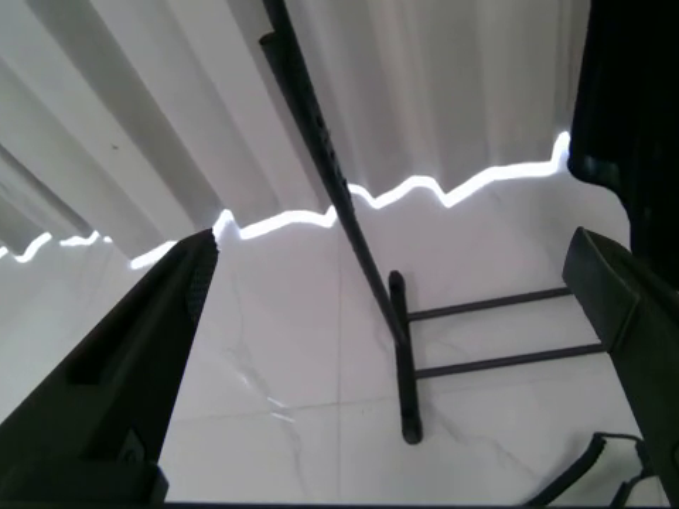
Compute the depth of the spot at column 78, row 242 in camera coordinates. -> approximately 59.0 inches
Compute the depth of the spot at column 347, row 287 in camera coordinates. -> approximately 44.3 inches
Compute the depth of the spot at column 444, row 228 in camera coordinates. -> approximately 45.5 inches
Compute the depth of the spot at column 526, row 143 in camera coordinates. -> approximately 45.3 inches
